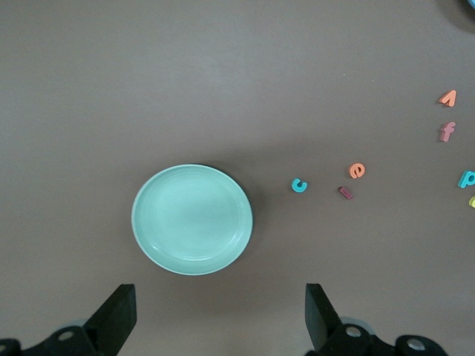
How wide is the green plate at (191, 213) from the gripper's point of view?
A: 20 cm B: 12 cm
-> A
